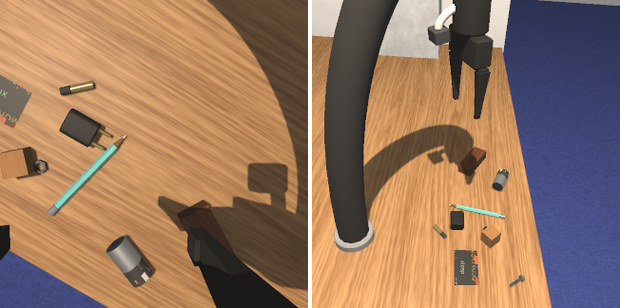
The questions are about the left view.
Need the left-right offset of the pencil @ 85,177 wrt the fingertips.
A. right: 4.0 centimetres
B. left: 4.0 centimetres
B.
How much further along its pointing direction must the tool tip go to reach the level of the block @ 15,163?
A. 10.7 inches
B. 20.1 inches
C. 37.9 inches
A.
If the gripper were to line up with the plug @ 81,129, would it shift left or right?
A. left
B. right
A.
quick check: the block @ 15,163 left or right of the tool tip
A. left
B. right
A.
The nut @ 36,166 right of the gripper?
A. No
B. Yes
A.
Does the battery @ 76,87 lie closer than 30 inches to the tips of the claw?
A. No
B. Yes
B.
